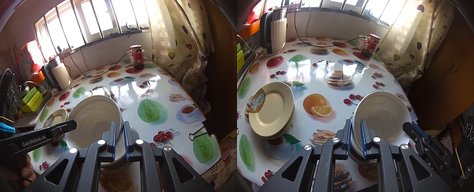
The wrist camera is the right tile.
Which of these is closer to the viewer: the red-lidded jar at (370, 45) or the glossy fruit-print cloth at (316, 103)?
The glossy fruit-print cloth is closer to the camera.
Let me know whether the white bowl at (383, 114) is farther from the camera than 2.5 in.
yes
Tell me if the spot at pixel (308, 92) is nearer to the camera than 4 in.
no
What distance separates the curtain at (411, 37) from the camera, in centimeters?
Depth: 40.5 cm.
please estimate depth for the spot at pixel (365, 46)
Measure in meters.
Around 0.436 m.
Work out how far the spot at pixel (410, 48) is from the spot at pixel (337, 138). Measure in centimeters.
Around 77.4 cm.
